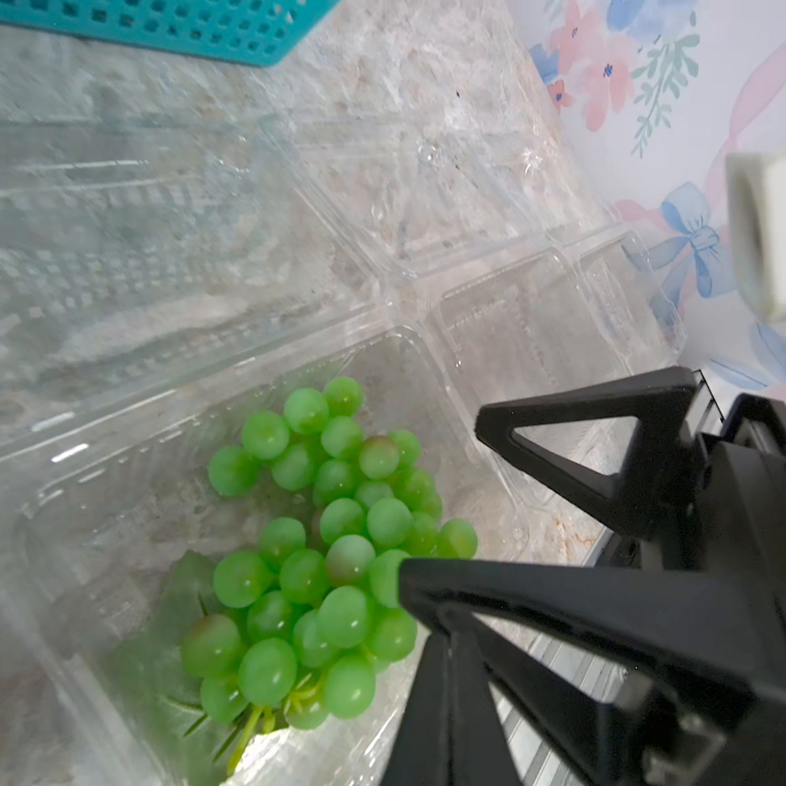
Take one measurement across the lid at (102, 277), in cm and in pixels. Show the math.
Actual span ≈ 12.8 cm
Edges: (102, 125), (102, 411)
Apparent span = 411 - 125 = 286 px
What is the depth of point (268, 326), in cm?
22.7
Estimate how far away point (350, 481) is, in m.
0.177
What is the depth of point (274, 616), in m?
0.151
